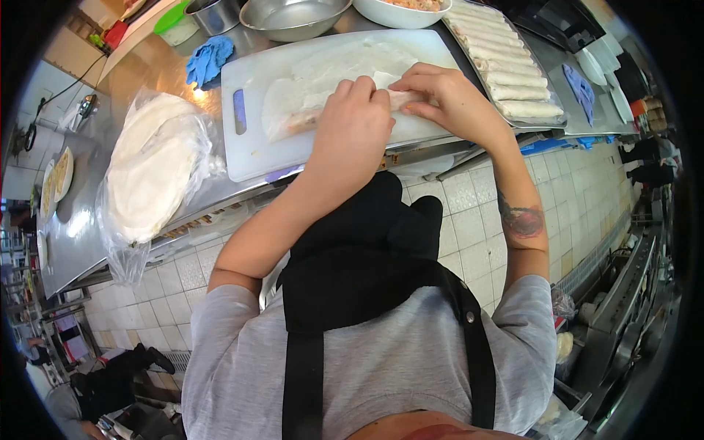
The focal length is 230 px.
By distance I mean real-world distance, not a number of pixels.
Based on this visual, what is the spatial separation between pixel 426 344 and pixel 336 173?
0.595 ft

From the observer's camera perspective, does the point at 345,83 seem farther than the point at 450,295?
No

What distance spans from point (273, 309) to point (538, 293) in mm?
312

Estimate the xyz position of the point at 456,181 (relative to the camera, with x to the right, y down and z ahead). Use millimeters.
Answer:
(632, -264, 1129)

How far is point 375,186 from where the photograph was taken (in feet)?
2.003

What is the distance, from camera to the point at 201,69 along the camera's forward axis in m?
0.235

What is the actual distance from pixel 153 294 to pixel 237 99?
174.0cm

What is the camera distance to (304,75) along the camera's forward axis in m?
0.253

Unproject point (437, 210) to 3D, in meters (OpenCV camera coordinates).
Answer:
(0.305, -0.059, 0.687)

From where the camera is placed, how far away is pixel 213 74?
0.821 ft

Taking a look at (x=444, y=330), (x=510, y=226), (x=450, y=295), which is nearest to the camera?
(x=444, y=330)

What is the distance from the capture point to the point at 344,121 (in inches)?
7.22

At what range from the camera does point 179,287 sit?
1.109 meters

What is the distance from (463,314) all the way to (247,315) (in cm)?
23.7

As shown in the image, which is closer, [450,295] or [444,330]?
[444,330]

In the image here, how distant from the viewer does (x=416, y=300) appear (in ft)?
0.712

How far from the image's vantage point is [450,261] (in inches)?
45.90

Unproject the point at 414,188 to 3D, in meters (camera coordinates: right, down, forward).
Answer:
(0.364, -0.207, 1.117)

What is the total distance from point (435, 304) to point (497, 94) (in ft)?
1.113

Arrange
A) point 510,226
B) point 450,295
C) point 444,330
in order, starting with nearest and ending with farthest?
point 444,330 → point 450,295 → point 510,226

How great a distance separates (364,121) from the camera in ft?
0.594

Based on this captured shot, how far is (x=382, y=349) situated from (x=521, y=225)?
25.3cm

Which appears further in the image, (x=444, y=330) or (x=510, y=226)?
(x=510, y=226)
